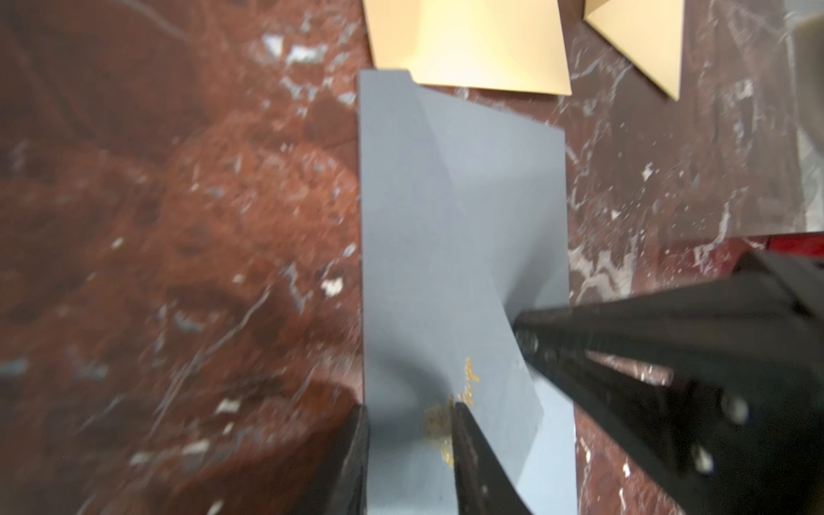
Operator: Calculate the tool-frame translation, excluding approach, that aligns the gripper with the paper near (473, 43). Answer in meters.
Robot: It's 0.027 meters right and 0.108 meters up.
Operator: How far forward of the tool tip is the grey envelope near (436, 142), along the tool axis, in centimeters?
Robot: That'd be 6.0 centimeters.
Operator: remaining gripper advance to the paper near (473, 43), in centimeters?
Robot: Roughly 8.8 centimeters ahead of the tips.
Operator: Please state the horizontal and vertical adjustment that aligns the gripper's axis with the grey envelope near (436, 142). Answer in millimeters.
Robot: Go 10 millimeters right and 74 millimeters up.
